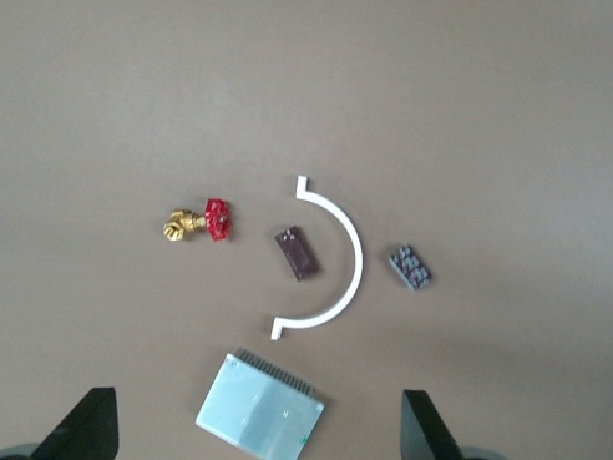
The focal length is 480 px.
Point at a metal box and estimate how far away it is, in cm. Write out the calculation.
Position in the image: (262, 409)
Edge pixels: (213, 383), (309, 435)
Size in the image = sqrt((309 - 213)^2 + (435 - 383)^2) = 109 px
True size: about 12.9 cm
Distance from the camera = focal length * true size / size in the image = 480 * 12.9 / 109 = 56.8 cm
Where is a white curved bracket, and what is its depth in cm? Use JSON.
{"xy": [280, 322], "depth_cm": 58.1}
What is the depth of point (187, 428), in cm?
62.6
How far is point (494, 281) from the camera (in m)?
0.563
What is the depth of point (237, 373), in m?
0.577
